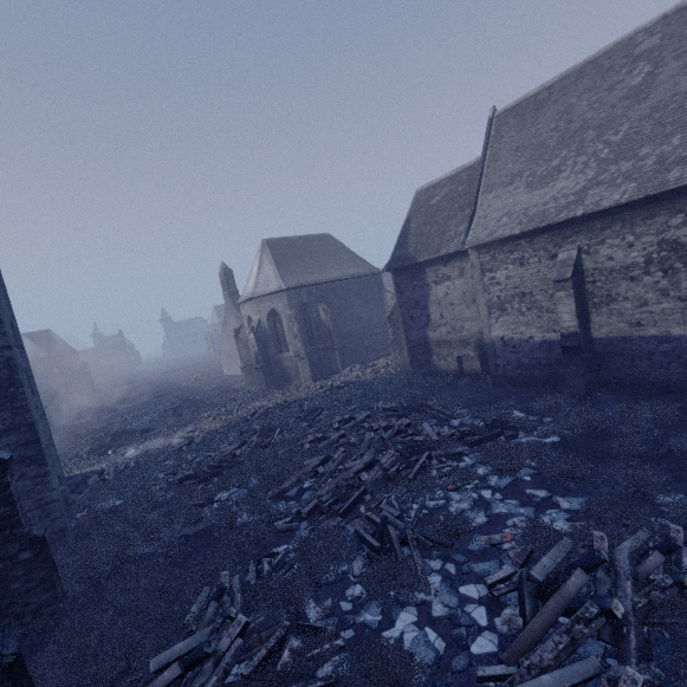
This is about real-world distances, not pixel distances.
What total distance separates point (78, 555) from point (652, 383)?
1937 centimetres

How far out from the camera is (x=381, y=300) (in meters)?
34.4

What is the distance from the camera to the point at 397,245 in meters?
23.5

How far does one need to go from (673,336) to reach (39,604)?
19.3 meters

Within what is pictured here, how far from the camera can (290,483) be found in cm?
1224

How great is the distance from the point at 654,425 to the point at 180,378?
5604cm

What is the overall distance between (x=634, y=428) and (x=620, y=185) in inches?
320

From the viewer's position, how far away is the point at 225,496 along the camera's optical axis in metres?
13.0

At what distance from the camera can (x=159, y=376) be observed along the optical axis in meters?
68.7

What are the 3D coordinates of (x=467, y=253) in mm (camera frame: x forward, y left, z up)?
(19034, -6212, 4499)

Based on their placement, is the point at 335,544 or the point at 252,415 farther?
the point at 252,415

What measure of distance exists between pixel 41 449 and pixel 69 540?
303 centimetres

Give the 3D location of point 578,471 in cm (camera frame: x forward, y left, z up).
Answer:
(971, -598, -325)

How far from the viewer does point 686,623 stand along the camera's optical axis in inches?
208

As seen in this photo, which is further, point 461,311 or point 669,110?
point 461,311

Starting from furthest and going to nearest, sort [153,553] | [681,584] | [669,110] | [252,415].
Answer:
[252,415] > [669,110] > [153,553] > [681,584]

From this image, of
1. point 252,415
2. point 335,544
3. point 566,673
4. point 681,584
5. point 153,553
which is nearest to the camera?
point 566,673

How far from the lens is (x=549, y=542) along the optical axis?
24.3 feet

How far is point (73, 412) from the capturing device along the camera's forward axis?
4507 centimetres

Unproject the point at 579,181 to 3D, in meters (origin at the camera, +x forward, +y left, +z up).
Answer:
(14.44, -8.94, 6.12)

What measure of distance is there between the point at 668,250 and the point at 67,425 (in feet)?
149

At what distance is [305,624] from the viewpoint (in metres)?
6.68

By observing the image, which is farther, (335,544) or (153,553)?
(153,553)
